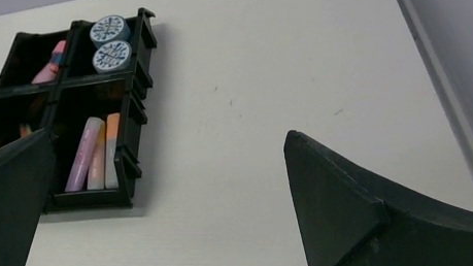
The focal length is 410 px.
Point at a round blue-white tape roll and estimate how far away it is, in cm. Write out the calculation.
Location: (110, 29)
Opposite edges: (89, 35), (127, 25)
Apparent size = sqrt((127 - 89)**2 + (35 - 25)**2) = 39 px
True size ~ 6.6 cm
Depth = focal length * true size / apparent size = 410 * 6.6 / 39 = 69.4 cm
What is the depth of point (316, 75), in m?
0.58
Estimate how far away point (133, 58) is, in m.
0.60
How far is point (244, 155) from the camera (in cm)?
53.6
